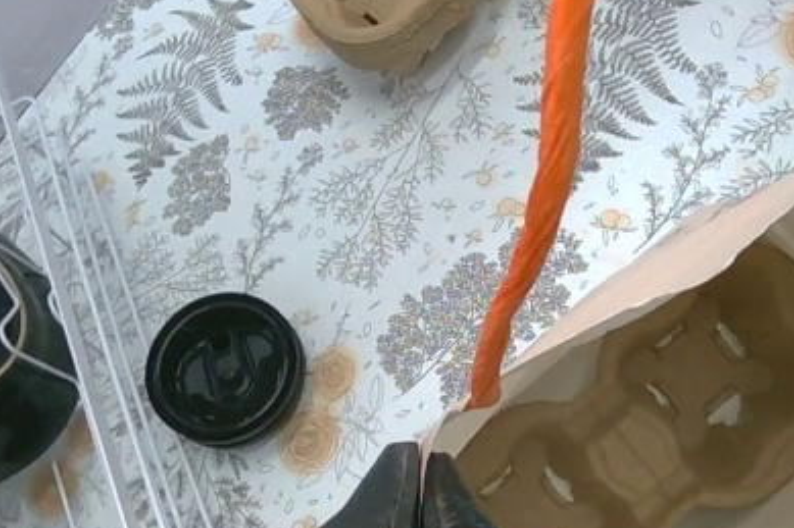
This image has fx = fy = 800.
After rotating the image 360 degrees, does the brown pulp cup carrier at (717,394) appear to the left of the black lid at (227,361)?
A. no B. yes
A
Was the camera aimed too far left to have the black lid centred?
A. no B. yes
A
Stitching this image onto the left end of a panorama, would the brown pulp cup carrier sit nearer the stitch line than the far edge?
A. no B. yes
B
